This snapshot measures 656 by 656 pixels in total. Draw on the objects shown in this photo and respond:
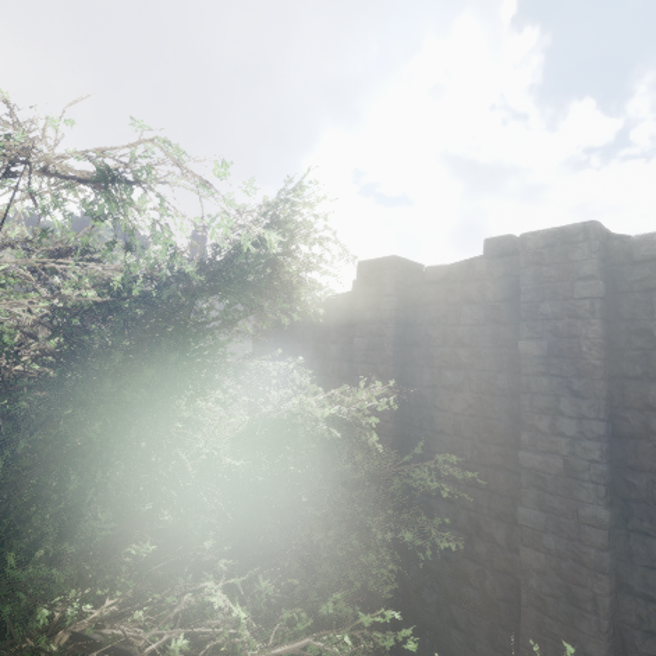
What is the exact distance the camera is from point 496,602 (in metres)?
8.62

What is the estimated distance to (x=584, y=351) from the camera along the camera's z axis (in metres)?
7.68

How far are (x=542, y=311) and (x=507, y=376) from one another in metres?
1.49

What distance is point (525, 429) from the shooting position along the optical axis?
8.21m

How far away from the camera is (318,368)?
13169 mm

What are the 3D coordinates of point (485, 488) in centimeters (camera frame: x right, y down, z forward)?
(311, 320, 905)

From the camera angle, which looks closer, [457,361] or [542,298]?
[542,298]

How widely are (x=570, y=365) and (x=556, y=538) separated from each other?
2.90 m

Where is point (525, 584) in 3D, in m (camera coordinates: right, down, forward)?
(3.41, 4.45, 7.92)

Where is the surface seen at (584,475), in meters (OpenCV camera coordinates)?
(4.14, 2.40, 7.47)

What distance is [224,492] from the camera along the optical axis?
4.54m

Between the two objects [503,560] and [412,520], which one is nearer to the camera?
[412,520]

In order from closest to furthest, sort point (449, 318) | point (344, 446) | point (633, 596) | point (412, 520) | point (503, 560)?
point (412, 520) → point (344, 446) → point (633, 596) → point (503, 560) → point (449, 318)

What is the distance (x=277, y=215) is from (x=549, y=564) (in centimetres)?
737

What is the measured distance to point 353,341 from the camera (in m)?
12.2

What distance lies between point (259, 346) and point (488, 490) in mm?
8498

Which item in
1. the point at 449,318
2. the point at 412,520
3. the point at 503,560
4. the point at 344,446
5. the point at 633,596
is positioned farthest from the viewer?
the point at 449,318

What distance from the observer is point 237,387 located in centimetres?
633

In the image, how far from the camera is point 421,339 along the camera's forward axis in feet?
34.7

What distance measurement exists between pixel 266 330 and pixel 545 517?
954cm

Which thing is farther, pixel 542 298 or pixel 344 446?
pixel 542 298

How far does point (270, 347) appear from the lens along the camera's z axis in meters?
14.5

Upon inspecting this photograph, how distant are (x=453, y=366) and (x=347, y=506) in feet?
17.1
